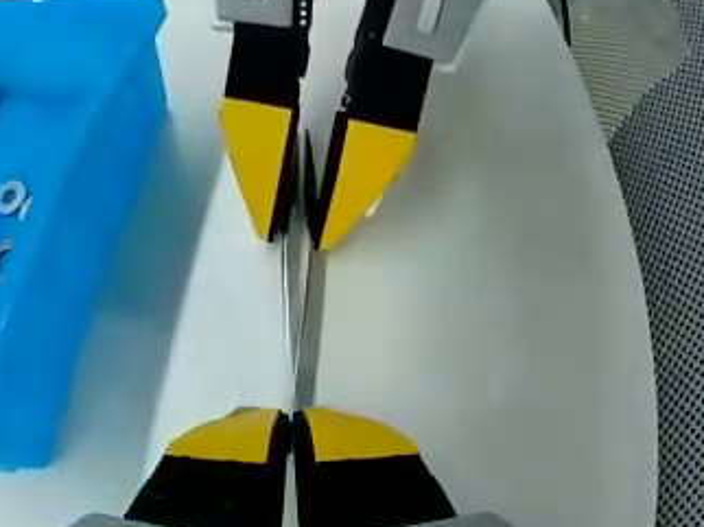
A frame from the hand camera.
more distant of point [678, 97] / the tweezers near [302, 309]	point [678, 97]
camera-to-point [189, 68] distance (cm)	18.9
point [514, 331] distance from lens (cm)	15.5
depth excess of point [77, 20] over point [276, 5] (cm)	2.7
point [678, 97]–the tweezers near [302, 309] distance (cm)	24.9
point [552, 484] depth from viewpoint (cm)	13.2
